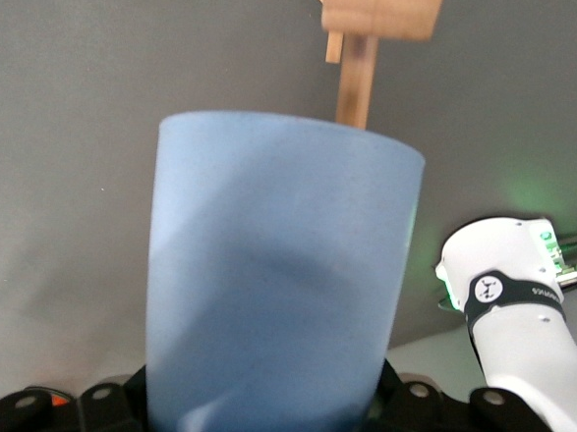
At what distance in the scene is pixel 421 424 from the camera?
0.308 feet

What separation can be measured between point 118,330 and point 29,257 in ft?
0.916

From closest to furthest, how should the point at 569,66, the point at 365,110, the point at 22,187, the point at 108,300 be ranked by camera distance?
the point at 365,110
the point at 569,66
the point at 22,187
the point at 108,300

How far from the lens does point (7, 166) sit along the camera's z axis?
58.7 centimetres

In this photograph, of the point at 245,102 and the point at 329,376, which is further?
the point at 245,102

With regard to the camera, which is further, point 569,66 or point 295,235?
point 569,66

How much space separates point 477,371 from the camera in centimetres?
72.9

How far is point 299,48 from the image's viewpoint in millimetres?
426

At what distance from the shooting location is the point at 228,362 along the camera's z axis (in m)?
0.090

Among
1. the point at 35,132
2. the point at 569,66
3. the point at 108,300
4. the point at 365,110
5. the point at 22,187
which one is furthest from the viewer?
the point at 108,300

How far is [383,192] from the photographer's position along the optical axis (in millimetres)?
90

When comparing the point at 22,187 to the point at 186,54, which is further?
the point at 22,187

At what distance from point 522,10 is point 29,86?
58.2cm

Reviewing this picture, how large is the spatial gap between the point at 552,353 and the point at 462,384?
1.206ft

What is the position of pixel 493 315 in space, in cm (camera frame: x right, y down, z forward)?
(26.1, 12.7, 47.8)

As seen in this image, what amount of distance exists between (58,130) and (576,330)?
87.5cm

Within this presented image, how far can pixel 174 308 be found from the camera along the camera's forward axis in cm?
9.6

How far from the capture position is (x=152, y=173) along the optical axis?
57.3cm

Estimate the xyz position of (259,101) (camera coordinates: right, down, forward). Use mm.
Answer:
(-37, -143, 476)

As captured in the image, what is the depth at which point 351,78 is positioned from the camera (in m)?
0.143

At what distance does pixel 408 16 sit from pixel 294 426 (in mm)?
125

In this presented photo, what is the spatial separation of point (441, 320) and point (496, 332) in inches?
12.38

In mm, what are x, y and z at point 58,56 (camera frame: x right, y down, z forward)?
(-278, -193, 457)
